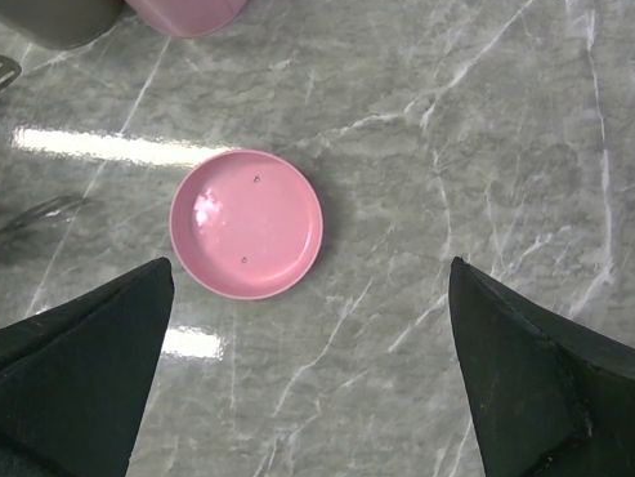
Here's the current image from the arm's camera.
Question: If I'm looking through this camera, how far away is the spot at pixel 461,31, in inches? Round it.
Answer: Around 15 in.

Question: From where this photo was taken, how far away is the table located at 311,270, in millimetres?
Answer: Around 400 mm.

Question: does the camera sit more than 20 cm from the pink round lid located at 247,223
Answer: Yes.

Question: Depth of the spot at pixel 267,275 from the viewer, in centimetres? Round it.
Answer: Around 40 cm.

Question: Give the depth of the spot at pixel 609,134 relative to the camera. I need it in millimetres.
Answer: Around 383 mm.

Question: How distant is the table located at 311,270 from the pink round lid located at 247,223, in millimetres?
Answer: Around 61 mm.

